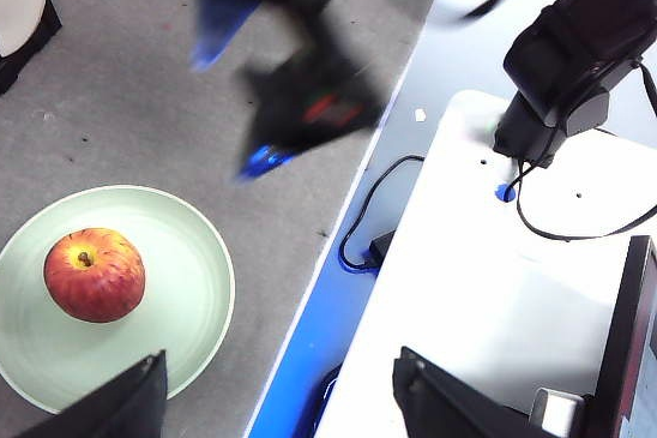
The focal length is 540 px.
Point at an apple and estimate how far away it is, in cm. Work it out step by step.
Location: (94, 268)
Opposite edges: (50, 293), (140, 258)
Apparent size = √((140 - 50)² + (293 - 258)²) = 97 px
Real size ≈ 6.7 cm
Depth = focal length × real size / apparent size = 540 × 6.7 / 97 = 37.3 cm
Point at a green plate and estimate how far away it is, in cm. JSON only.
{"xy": [53, 357], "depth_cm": 44.1}
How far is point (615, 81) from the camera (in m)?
0.395
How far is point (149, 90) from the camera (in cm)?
54.8
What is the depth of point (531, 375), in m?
0.450
